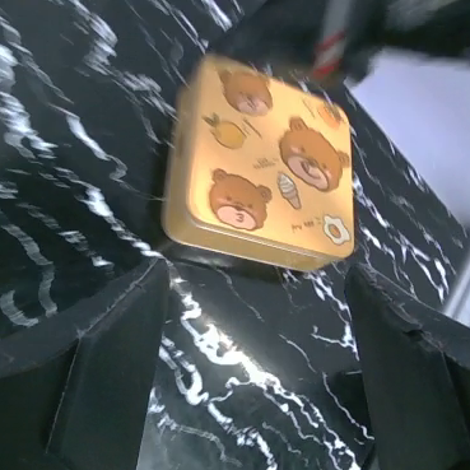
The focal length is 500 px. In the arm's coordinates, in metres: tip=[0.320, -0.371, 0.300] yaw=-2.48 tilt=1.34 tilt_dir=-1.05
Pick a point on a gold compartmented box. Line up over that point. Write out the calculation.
Gold compartmented box: at (257, 176)
Going straight down, the gripper lands at: (61, 377)
Error right in the image ≈ 0.133 m
Error up in the image ≈ 0.185 m
Image right, in the arm's axes = (cos(yaw), sin(yaw)) = (cos(-2.48), sin(-2.48)) = (-0.789, -0.614)
Image up, in the arm's axes = (-sin(yaw), cos(yaw)) = (0.614, -0.789)
Move = error right · image right + error up · image up = 0.133 · (-0.789, -0.614) + 0.185 · (0.614, -0.789) = (0.009, -0.228) m
Goal = tip + move = (0.320, -0.371) + (0.009, -0.228) = (0.329, -0.599) m
Length of the move = √(0.009² + (-0.228)²) = 0.228 m
Already lined up (within 0.02 m)? 0.228 ≥ 0.02, so no
